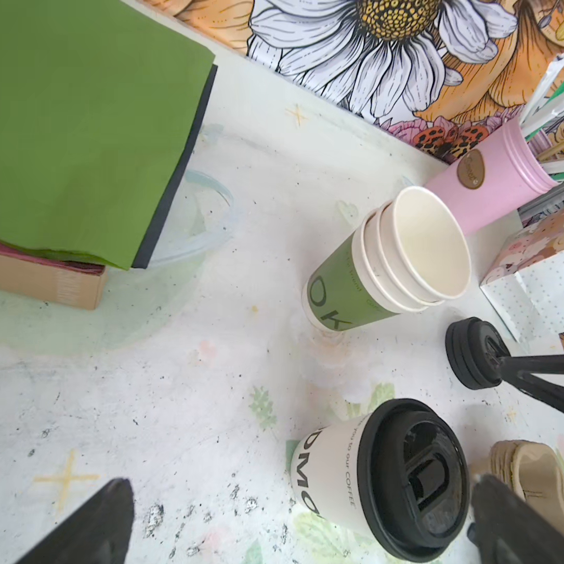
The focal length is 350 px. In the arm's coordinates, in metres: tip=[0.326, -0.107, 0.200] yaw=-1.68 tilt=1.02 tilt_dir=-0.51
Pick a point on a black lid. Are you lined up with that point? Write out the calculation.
Black lid: at (412, 464)
Spot straight below the gripper: (155, 487)
Offset right in the picture ≈ 0.119 m
Offset up in the picture ≈ 0.011 m
Picture right, in the arm's axes = (cos(yaw), sin(yaw)) = (cos(-1.68), sin(-1.68)) = (-0.109, -0.994)
Picture up, in the arm's axes = (-sin(yaw), cos(yaw)) = (0.994, -0.109)
Move = offset right × picture right + offset up × picture up = 0.119 × (-0.109, -0.994) + 0.011 × (0.994, -0.109) = (-0.002, -0.119) m
New position = tip + move = (0.326, -0.107) + (-0.002, -0.119) = (0.324, -0.226) m
Length of the move = √((-0.002)² + (-0.119)²) = 0.119 m
Lined up (within 0.02 m)? 0.119 ≥ 0.02, so no
